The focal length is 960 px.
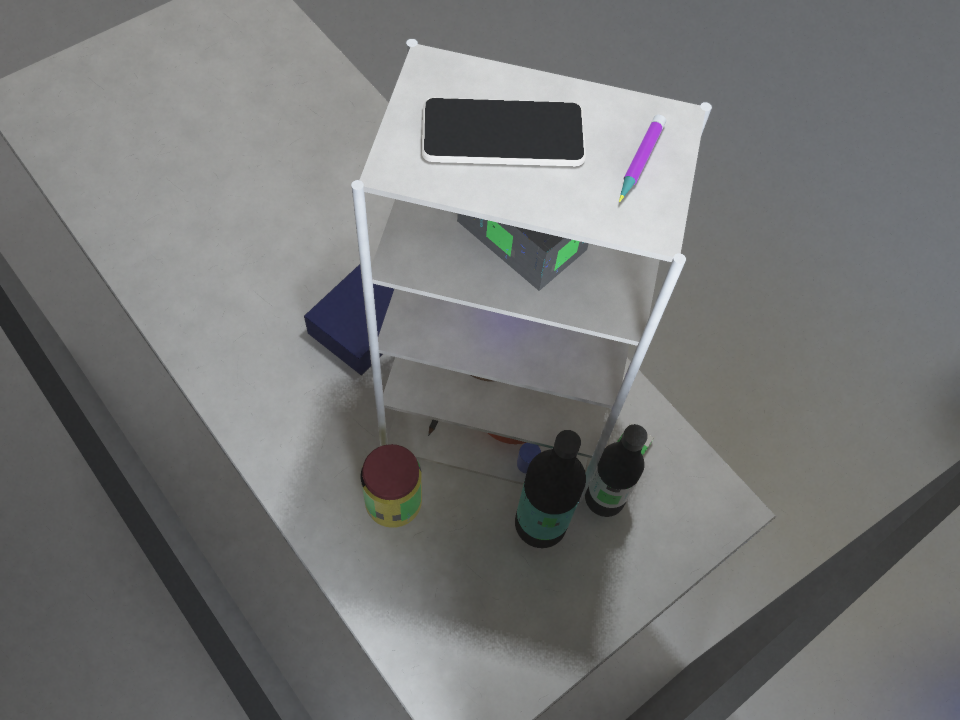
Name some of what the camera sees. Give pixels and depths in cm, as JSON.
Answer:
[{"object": "cylinder", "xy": [527, 456], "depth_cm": 137.1}]

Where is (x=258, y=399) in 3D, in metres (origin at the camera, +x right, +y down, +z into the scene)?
(-0.335, 0.060, 1.450)

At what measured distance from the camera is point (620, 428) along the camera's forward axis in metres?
1.457

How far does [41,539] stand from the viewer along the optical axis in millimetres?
2144

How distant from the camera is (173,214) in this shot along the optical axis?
159.8cm

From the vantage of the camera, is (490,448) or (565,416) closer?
(565,416)

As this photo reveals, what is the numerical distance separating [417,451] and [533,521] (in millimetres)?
228

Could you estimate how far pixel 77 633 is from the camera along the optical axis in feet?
6.737

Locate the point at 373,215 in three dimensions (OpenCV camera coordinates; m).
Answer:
(-0.180, -0.244, 1.618)

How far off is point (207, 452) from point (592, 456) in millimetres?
1281

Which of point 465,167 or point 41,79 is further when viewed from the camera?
point 41,79

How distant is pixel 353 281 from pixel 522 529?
18.35 inches

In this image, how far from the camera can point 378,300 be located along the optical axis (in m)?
1.475

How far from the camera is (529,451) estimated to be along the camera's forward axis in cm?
137.5

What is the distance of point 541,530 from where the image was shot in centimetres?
129.4

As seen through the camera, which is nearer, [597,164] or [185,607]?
[185,607]

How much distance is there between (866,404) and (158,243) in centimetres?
174.1

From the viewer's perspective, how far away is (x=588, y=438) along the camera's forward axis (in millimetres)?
1268
